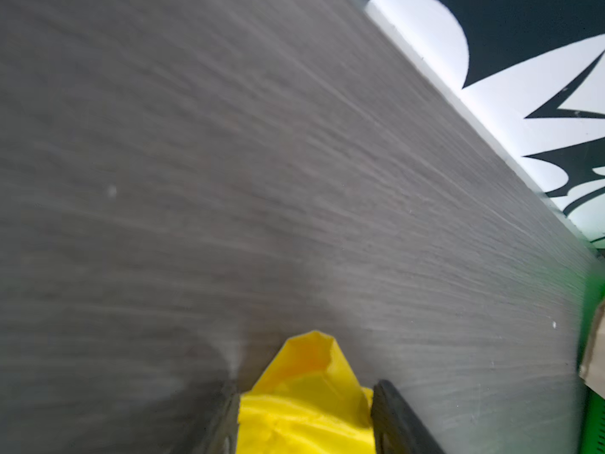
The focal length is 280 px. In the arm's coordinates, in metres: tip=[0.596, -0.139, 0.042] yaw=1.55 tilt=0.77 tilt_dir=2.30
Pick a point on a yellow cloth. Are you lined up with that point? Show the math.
Yellow cloth: at (305, 444)
Going straight down, the gripper lands at: (291, 395)
Gap right in the image ≈ 0.005 m
Gap up in the image ≈ -0.018 m
Image right, in the arm's axes = (cos(yaw), sin(yaw)) = (cos(1.55), sin(1.55)) = (0.021, 1.000)
Image up, in the arm's axes = (-sin(yaw), cos(yaw)) = (-1.000, 0.021)
Move = gap right × image right + gap up × image up = 0.005 × (0.021, 1.000) + (-0.018) × (-1.000, 0.021) = (0.018, 0.005) m
New position = tip + move = (0.596, -0.139) + (0.018, 0.005) = (0.614, -0.134) m
Distance to move = √(0.018² + 0.005²) = 0.019 m
Lined up (within 0.02 m)? 0.019 < 0.02, so yes
